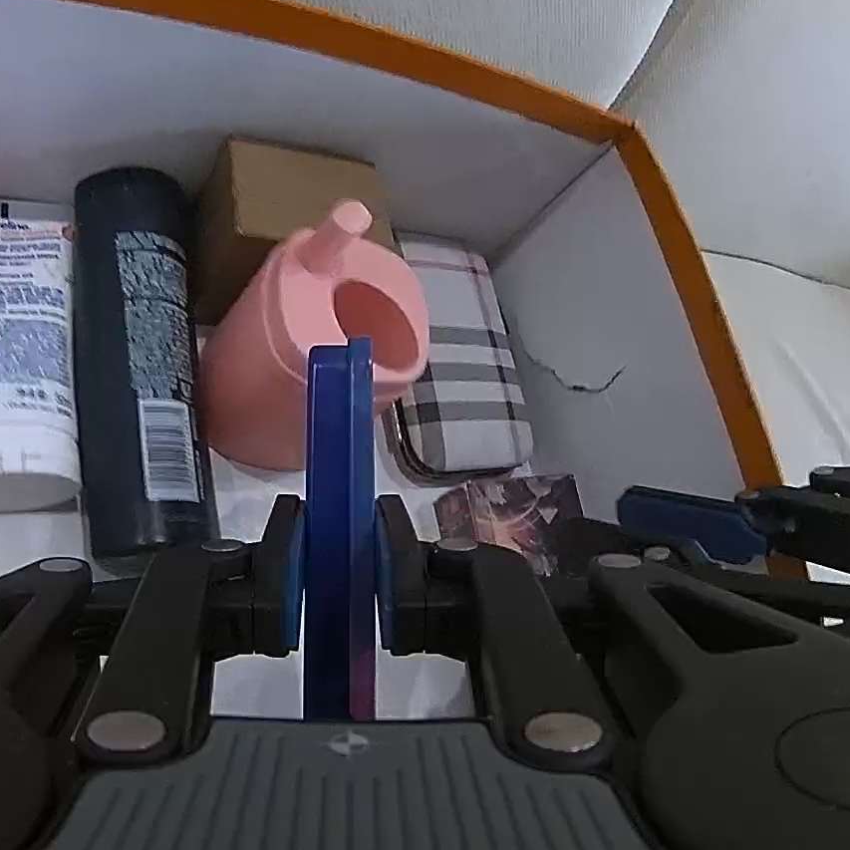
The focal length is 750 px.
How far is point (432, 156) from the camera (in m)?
0.274
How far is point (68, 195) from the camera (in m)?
0.252
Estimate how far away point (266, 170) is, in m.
0.241
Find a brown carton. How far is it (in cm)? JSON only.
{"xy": [289, 204], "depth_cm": 24.0}
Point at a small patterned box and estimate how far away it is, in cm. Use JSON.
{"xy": [508, 520], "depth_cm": 27.2}
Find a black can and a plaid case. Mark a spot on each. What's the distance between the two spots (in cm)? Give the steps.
Black can: at (139, 351), depth ≈ 21.6 cm
Plaid case: at (464, 359), depth ≈ 29.5 cm
Offset in the image plane ≈ 10.8 cm
Depth offset = 29.5 - 21.6 = 7.9 cm
Straight-line distance = √(offset in the image plane² + depth offset²) = √(10.8² + 7.9²) = 13.4 cm
